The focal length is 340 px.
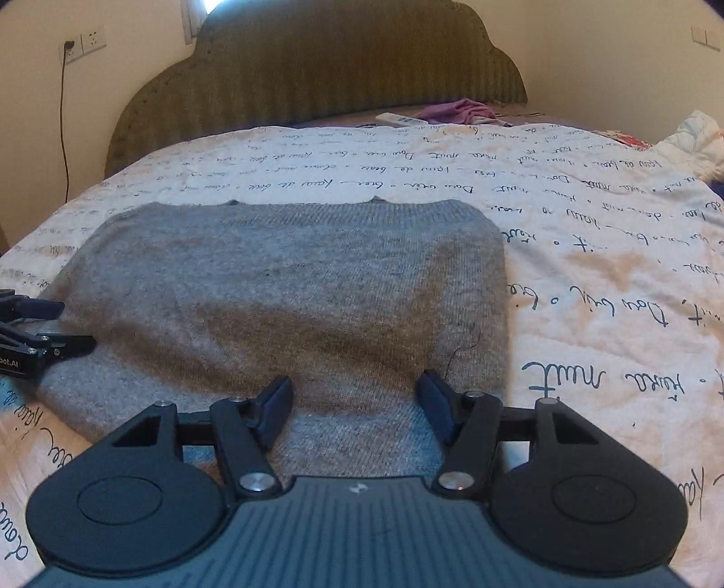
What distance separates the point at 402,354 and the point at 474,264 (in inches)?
3.09

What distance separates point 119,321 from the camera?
0.583ft

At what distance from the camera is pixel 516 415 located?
84mm

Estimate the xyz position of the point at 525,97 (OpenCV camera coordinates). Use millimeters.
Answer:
(988, -1241, 1563)

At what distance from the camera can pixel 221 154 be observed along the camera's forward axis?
1.864 feet

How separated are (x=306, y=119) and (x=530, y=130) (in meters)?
0.801

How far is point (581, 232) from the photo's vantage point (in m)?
0.238

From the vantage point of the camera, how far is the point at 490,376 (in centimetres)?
14.1

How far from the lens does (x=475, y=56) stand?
4.120 feet

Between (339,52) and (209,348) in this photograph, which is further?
(339,52)

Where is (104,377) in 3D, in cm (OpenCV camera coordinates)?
(-15.1, 4.3, 15.5)

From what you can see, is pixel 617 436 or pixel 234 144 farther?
pixel 234 144

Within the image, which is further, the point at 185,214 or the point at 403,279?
the point at 185,214

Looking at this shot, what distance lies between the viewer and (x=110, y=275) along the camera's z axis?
220 mm

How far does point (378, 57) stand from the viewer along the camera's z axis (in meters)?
1.059

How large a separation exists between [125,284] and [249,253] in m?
0.100

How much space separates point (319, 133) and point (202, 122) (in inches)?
22.10
